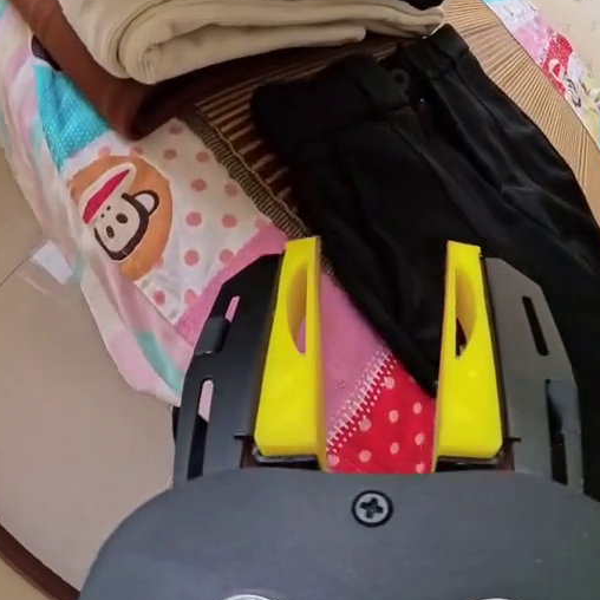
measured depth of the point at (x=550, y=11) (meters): 0.771
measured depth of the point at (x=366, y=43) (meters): 0.297
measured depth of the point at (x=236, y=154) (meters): 0.216
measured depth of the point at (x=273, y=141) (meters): 0.220
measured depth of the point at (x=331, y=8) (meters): 0.183
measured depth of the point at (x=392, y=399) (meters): 0.214
